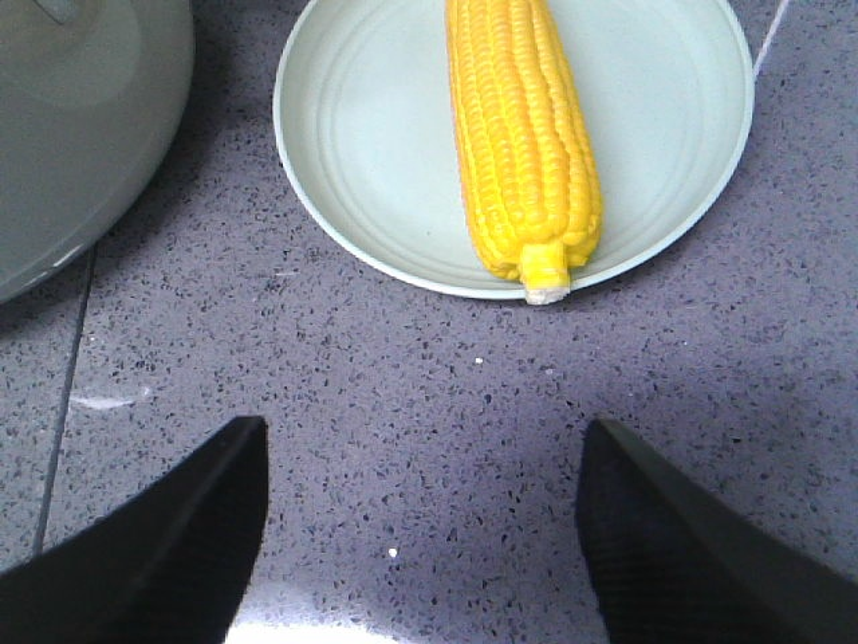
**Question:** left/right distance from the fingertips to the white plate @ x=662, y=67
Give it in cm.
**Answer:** Right 10.2 cm.

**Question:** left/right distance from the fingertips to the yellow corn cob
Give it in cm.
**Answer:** Right 3.5 cm.

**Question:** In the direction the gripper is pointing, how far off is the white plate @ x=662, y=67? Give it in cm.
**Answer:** About 20.2 cm.

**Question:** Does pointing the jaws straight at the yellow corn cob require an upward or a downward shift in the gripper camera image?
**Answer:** Up.

